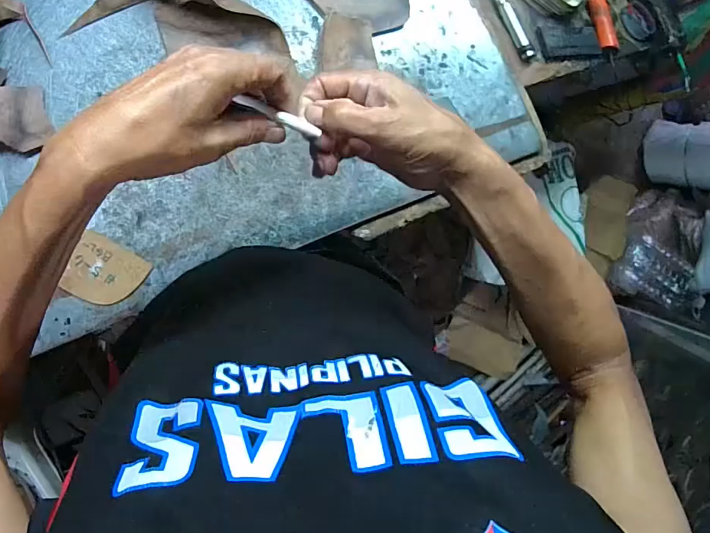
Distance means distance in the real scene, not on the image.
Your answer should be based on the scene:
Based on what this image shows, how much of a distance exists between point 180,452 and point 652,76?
1.566m

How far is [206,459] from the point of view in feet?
0.748

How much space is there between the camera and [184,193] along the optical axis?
483 mm

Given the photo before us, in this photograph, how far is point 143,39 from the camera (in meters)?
0.462

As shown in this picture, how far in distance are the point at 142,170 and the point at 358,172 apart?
0.338 meters

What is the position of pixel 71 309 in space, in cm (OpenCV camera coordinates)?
(-30.4, 4.7, 44.2)

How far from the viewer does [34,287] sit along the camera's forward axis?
231 millimetres

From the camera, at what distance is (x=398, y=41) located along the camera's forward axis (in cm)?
55.6

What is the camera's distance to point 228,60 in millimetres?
231

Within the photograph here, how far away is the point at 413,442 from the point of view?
0.239 m

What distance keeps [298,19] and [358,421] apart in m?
0.473

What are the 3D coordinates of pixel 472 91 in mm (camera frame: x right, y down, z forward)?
(162, -227, 581)

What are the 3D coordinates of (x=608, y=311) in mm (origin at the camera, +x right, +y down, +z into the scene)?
(213, 36, 350)

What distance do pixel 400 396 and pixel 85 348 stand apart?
1.263 ft

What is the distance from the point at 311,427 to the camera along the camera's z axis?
0.257 m

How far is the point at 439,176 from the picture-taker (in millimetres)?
318
